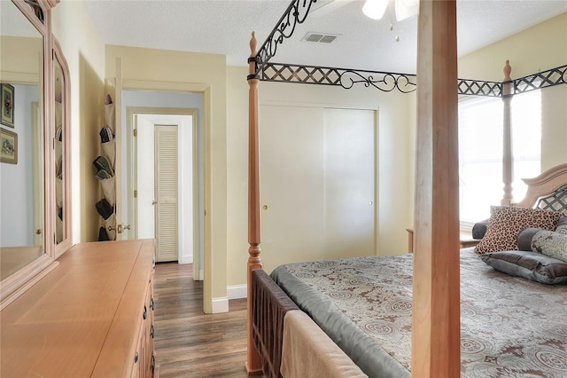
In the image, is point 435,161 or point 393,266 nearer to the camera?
point 435,161

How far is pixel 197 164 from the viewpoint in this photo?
13.6 ft

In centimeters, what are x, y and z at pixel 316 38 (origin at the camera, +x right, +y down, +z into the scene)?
(29, -129, 297)

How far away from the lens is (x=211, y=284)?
3387 millimetres

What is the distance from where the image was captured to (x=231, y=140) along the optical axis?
3740mm

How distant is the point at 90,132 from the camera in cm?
255

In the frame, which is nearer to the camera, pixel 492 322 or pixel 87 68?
pixel 492 322

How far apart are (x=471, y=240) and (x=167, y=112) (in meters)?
3.67

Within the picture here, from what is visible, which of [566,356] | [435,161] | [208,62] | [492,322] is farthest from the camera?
[208,62]

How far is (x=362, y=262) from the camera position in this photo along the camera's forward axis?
7.61 feet

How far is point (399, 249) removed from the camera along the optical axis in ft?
14.1

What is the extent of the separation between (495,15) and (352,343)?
2.61 meters

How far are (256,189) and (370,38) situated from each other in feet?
5.72

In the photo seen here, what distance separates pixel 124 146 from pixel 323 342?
4007 millimetres

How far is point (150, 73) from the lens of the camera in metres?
3.19

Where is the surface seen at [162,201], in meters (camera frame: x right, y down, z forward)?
(-1.81, 0.19, 5.18)

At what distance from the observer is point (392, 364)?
109cm

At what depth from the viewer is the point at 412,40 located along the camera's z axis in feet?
9.89

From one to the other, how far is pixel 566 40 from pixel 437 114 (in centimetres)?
281

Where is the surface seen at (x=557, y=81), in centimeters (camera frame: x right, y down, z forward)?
(207, -81, 262)

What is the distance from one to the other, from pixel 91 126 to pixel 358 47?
235 cm

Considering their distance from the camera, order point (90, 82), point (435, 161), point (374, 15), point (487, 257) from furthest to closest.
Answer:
point (90, 82) → point (487, 257) → point (374, 15) → point (435, 161)

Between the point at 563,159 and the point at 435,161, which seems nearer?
the point at 435,161
